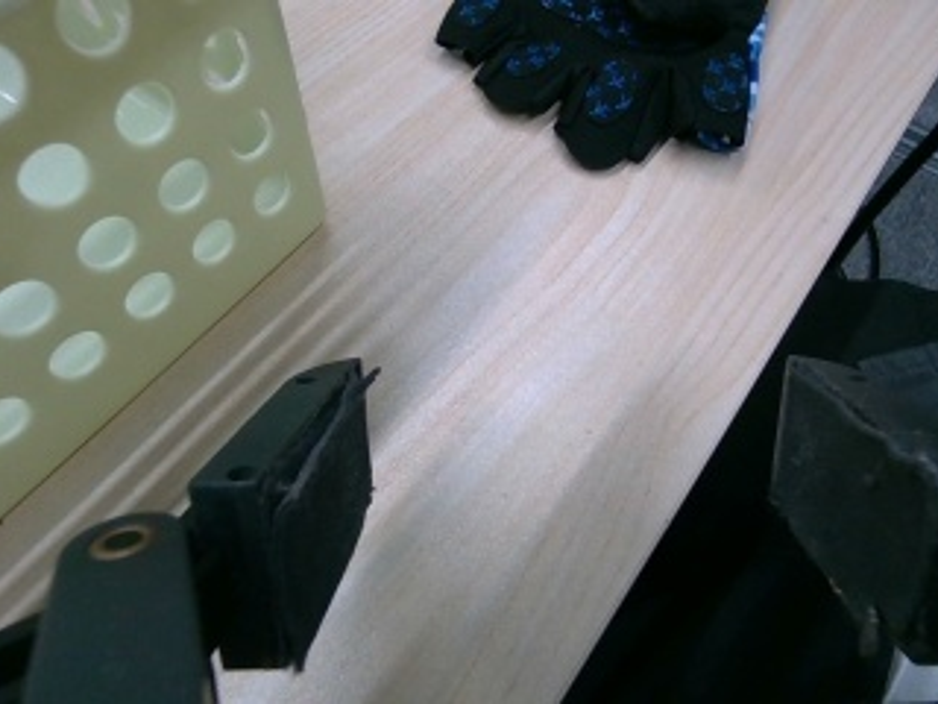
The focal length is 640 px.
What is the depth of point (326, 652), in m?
0.108
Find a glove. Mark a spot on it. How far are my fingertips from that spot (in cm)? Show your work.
Where the fingertips would meet: pixel (579, 394), depth ≈ 11.4 cm
Glove: pixel (643, 66), depth ≈ 16.7 cm
Forward = object depth - fingertip depth = 16.7 - 11.4 = 5.3 cm
Right of the fingertips ≈ 2.2 cm
Down from the fingertips ≈ -8.3 cm
Straight-line distance = √(forward² + right² + down²) = √(5.3² + 2.2² + (-8.3)²) = 10.1 cm
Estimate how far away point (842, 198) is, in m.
0.166
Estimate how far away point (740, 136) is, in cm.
16.1
